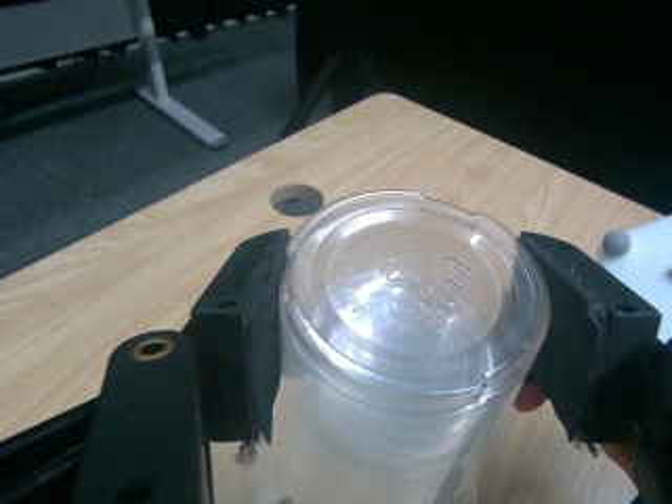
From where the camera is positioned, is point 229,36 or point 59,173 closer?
point 59,173

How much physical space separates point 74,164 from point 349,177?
1.265 meters

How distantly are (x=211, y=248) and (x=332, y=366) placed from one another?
0.318 m

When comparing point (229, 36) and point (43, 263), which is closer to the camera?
point (43, 263)

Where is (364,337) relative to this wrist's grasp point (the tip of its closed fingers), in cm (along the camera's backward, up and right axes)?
(2.7, -0.8, -1.1)

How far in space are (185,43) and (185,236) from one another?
2.041 meters

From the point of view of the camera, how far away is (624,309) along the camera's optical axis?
0.236 ft

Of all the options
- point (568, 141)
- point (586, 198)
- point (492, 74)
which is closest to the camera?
point (586, 198)

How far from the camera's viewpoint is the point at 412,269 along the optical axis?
0.098 m

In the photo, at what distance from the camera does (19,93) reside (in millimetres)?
1692

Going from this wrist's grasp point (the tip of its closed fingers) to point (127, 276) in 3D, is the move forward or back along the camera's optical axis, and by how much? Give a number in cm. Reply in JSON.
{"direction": "forward", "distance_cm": 24.4}

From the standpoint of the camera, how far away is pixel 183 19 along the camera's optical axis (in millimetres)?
2082

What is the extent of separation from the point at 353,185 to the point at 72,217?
108.9cm

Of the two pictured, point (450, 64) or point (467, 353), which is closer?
point (467, 353)

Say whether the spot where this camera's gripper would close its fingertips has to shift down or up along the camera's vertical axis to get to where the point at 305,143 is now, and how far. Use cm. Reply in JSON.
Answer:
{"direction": "up", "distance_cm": 12.6}

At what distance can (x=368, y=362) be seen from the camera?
8.1 centimetres

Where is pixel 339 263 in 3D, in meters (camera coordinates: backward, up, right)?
(-0.098, -0.002, 0.001)

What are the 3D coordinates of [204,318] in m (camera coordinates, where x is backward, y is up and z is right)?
(-0.074, -0.011, -0.021)

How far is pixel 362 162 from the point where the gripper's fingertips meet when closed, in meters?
0.385

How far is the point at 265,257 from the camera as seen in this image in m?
0.093

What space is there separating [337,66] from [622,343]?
58.10 inches

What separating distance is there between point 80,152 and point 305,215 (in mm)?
1331

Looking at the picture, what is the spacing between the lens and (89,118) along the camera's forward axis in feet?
5.268

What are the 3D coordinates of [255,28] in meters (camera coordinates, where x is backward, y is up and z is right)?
(-2.300, 1.119, -0.402)

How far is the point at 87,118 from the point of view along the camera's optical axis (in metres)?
1.605

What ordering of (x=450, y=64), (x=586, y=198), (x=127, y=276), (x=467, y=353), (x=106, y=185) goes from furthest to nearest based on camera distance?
(x=106, y=185), (x=450, y=64), (x=586, y=198), (x=127, y=276), (x=467, y=353)

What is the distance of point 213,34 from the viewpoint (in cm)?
220.2
